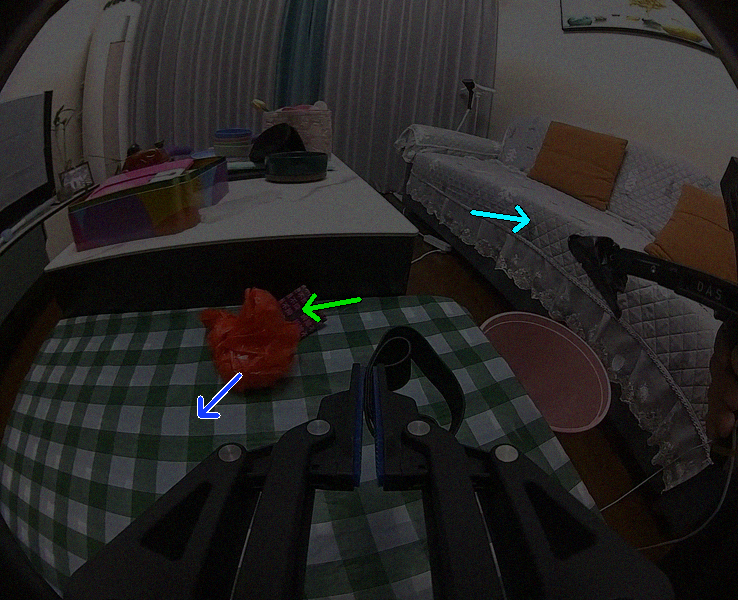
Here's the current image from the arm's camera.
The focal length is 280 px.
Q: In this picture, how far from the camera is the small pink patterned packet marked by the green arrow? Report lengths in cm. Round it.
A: 32
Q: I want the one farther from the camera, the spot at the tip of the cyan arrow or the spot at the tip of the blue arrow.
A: spot at the tip of the cyan arrow
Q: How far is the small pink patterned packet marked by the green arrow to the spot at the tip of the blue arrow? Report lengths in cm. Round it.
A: 17
